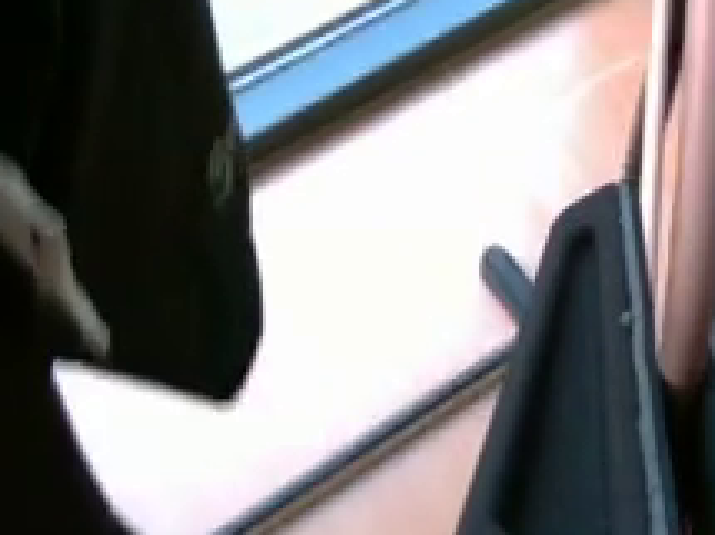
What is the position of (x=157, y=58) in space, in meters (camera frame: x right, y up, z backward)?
(-0.084, 0.092, -0.499)

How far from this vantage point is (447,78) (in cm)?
141.2

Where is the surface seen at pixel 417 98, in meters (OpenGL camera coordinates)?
(0.080, 0.219, -1.402)

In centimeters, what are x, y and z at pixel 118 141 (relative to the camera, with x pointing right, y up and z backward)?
(-9.5, 5.2, -46.9)

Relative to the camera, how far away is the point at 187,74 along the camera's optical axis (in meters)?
0.534

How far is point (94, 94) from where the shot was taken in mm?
435

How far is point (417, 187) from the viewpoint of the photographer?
4.416 ft

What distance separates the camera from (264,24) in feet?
4.623

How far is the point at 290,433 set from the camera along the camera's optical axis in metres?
1.233

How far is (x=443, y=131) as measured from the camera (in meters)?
1.377

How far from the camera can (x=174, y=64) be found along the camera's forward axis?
51.7cm

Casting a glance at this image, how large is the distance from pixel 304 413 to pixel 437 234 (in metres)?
0.266

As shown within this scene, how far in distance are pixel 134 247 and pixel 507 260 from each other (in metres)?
0.807

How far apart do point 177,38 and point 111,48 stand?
0.077 meters

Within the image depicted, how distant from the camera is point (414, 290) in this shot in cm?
128.7

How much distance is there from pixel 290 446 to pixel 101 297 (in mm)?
758

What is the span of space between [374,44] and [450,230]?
27.4 cm
